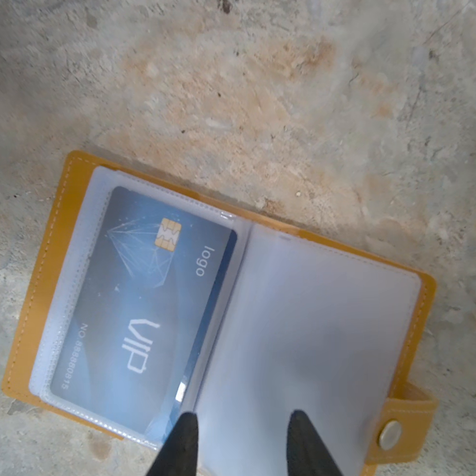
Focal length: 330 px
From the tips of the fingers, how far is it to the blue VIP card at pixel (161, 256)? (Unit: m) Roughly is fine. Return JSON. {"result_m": 0.07}
